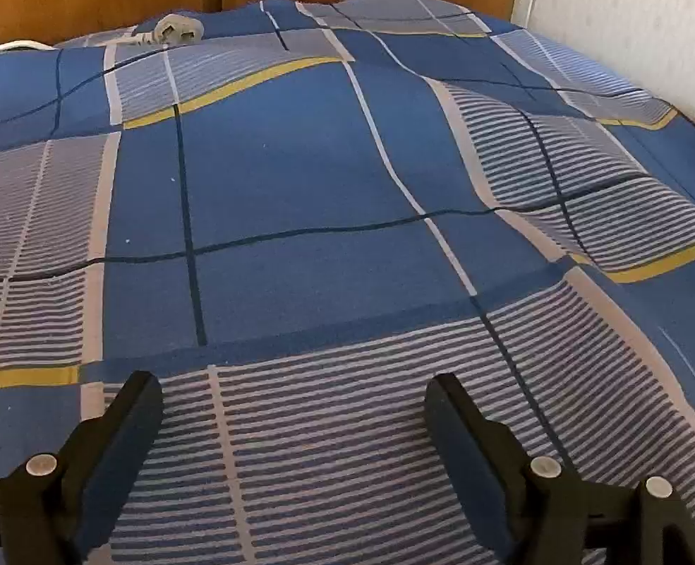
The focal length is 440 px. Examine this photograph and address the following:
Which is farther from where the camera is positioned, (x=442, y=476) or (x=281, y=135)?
(x=281, y=135)

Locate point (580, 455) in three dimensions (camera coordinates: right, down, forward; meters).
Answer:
(0.074, 0.054, 0.114)

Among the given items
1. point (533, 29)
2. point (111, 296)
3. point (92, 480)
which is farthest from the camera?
point (533, 29)

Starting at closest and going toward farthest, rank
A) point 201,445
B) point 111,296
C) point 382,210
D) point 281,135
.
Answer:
point 201,445 → point 111,296 → point 382,210 → point 281,135

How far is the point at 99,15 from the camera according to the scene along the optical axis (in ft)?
1.062

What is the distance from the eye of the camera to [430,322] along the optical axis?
147mm

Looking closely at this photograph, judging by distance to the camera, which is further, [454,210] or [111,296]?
[454,210]

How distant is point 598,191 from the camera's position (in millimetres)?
188

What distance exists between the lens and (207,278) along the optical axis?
0.485 feet

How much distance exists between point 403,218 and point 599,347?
0.311 feet

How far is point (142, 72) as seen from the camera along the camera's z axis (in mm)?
215

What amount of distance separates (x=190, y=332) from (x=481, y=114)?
169 mm

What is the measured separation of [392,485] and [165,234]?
12.3 cm

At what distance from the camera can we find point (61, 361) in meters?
0.116

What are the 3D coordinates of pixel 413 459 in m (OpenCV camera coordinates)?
(0.019, 0.049, 0.114)

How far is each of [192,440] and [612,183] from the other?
8.38 inches

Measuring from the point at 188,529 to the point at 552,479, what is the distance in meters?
0.084

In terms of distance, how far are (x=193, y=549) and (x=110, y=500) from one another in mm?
27

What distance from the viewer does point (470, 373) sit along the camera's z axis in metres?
0.135

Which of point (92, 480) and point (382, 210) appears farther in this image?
point (382, 210)

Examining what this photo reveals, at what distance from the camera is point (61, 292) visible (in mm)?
134

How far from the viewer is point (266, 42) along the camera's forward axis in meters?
0.304

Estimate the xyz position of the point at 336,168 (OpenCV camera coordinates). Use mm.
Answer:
(-5, -53, 199)
